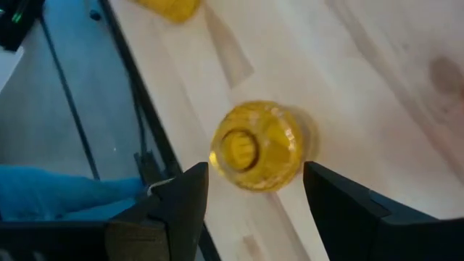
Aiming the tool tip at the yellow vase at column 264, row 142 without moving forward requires 5 millimeters to the right and 5 millimeters up.
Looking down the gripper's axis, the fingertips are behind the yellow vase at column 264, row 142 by 22 millimeters.
